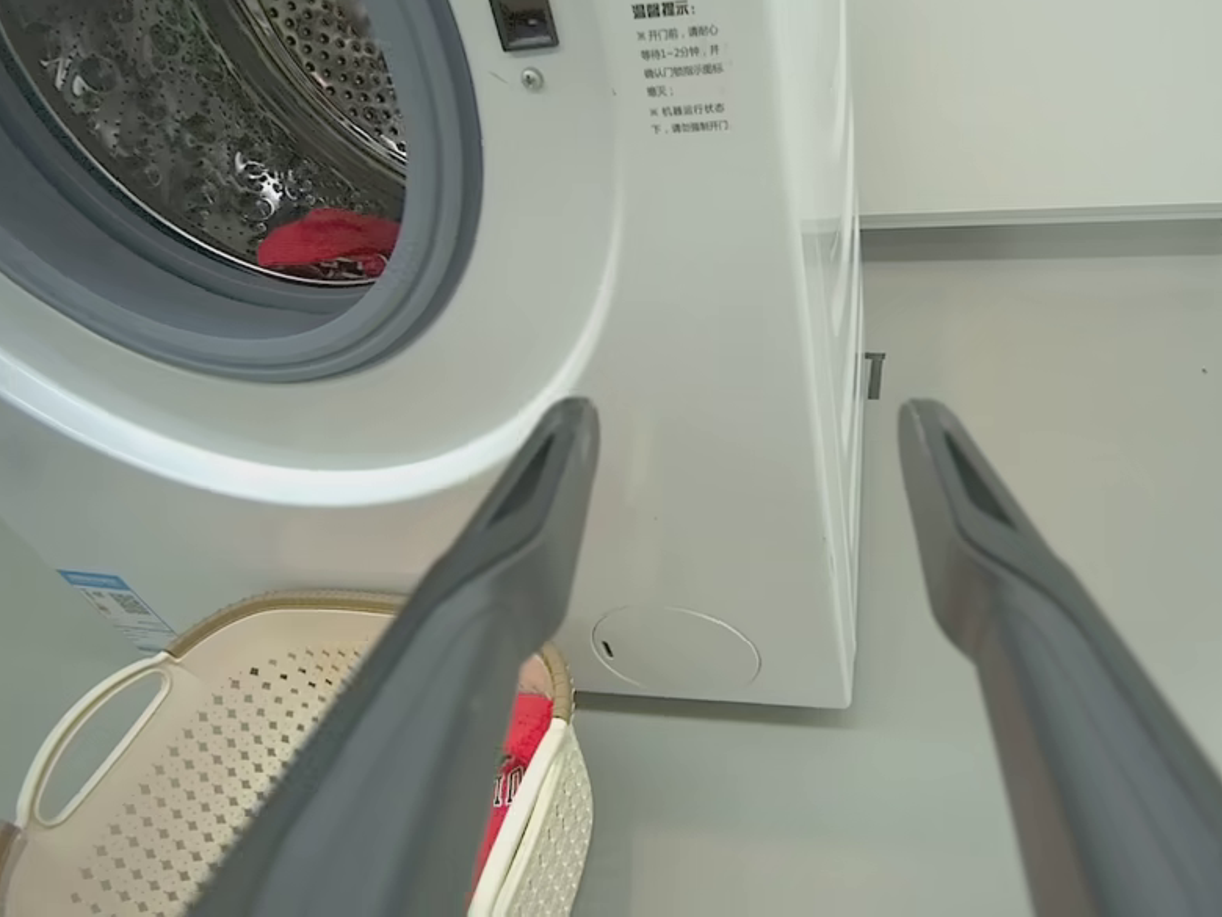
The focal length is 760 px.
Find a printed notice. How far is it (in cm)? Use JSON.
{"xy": [680, 44], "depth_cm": 25.0}
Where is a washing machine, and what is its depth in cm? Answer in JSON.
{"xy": [96, 104], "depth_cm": 45.6}
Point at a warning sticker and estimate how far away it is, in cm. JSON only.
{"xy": [102, 590], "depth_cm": 54.1}
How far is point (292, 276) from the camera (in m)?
0.444
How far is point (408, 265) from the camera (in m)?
0.337
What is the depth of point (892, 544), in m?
0.621
